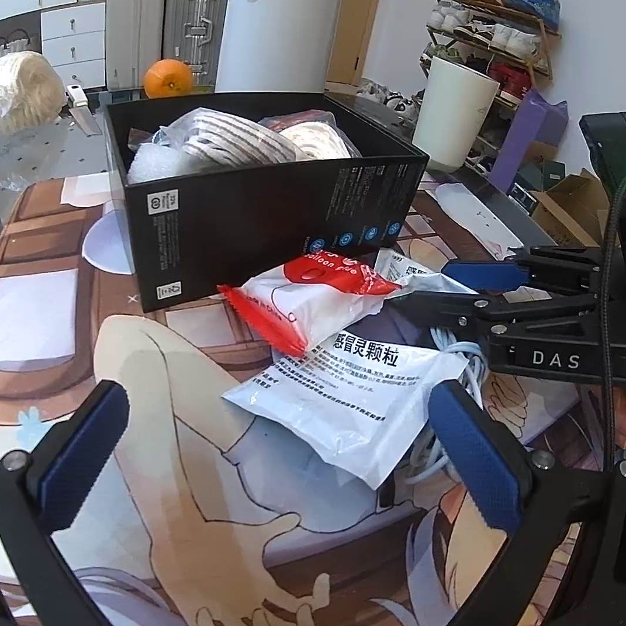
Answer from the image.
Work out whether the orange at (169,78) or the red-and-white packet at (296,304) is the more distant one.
The more distant is the orange.
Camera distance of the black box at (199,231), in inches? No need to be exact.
Close to 6 inches.
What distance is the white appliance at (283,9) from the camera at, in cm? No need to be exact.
31 centimetres.
